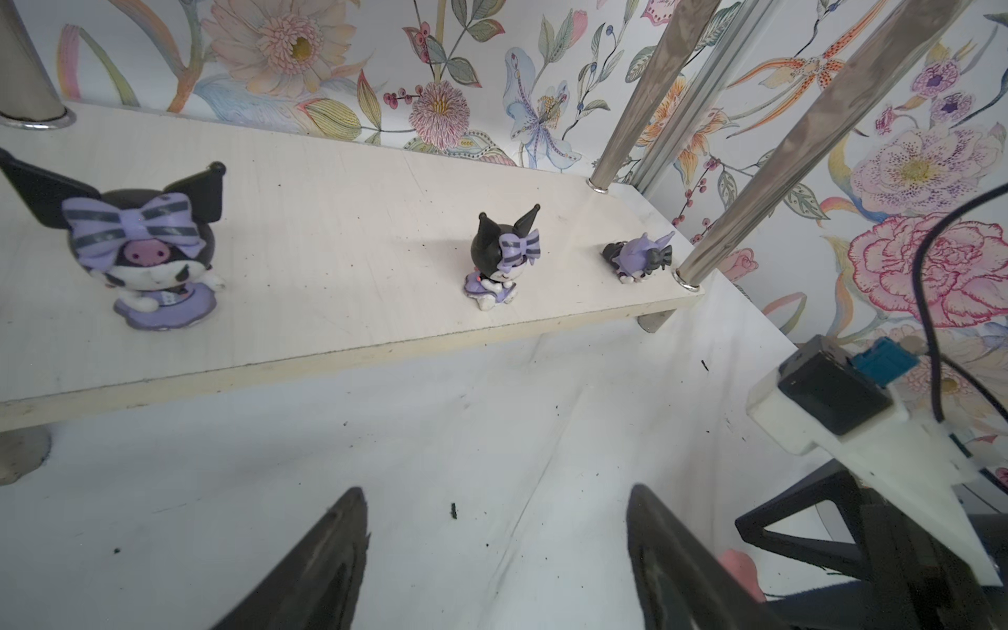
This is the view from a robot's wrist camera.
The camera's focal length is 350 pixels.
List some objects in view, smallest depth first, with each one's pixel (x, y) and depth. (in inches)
- purple black figurine: [157, 247], 4.8 in
- purple black figurine: [500, 253], 7.8 in
- purple black figurine: [634, 260], 11.6 in

